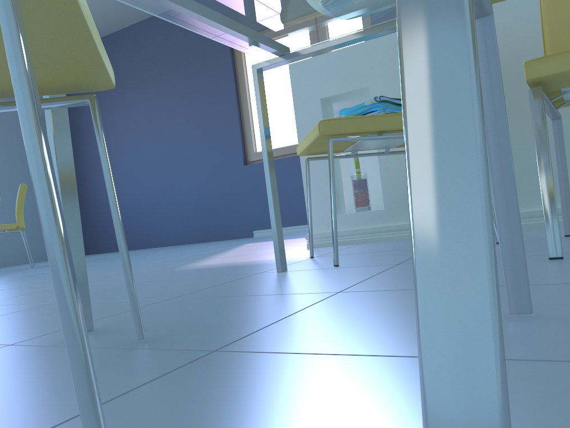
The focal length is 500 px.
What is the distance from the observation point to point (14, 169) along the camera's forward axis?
5485mm

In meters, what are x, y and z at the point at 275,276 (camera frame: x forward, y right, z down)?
(1.24, -0.02, 0.15)

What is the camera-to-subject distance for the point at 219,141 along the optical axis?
506 centimetres

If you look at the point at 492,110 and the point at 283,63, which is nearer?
the point at 492,110

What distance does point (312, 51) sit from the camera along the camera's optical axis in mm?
1236

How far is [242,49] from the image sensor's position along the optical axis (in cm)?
127

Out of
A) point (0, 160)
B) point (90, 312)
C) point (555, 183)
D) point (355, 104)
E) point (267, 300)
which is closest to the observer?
point (90, 312)

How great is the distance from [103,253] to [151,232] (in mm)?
830

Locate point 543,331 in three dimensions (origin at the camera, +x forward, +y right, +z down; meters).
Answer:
(0.48, 0.25, 0.11)

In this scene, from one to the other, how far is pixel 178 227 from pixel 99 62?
4928mm

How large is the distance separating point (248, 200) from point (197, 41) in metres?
1.74

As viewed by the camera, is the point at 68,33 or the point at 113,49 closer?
the point at 68,33

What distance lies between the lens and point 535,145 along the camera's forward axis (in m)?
0.95

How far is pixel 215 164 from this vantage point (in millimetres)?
5102

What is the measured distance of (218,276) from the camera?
4.66ft

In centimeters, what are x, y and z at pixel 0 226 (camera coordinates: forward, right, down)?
(401, -229, 10)

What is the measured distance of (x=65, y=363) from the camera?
0.59 m

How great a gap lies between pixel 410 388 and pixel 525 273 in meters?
0.23

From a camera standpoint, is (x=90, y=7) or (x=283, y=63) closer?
(x=283, y=63)

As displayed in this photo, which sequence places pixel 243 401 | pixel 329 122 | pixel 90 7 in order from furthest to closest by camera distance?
1. pixel 90 7
2. pixel 329 122
3. pixel 243 401

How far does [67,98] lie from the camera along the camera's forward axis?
25.1 inches

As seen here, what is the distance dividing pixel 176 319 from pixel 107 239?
5497 millimetres

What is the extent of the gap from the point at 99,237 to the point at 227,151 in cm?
212
